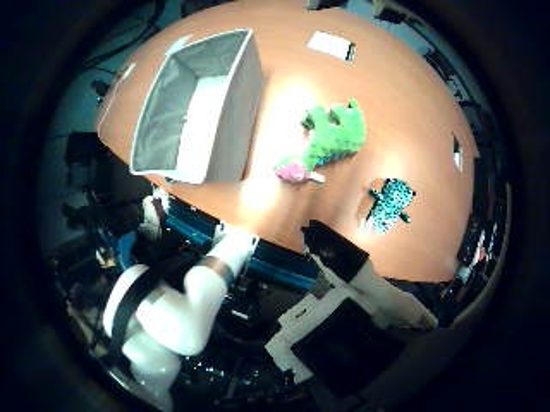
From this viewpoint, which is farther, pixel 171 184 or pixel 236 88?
pixel 171 184

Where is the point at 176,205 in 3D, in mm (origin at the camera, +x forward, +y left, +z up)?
(419, 369, -12)

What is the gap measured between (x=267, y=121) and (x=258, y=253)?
39.4 cm

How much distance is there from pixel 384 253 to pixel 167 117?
76.3cm

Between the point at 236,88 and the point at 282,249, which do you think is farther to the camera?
the point at 282,249

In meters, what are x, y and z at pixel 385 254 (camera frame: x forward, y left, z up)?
(0.318, -0.373, -0.176)

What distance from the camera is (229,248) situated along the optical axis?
32.5 cm

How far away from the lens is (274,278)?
0.415 m

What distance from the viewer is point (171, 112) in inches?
9.56

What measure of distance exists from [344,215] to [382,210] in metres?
0.100

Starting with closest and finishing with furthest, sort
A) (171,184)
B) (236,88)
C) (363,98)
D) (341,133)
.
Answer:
(236,88) < (341,133) < (363,98) < (171,184)

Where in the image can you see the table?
(413, 110)

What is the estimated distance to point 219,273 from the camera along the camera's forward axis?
23.6 cm

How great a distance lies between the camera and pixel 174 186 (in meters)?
0.359

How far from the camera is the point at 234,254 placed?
1.028 ft

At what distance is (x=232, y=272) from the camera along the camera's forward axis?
27.4cm

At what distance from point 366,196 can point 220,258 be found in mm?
407

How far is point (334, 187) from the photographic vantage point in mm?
310
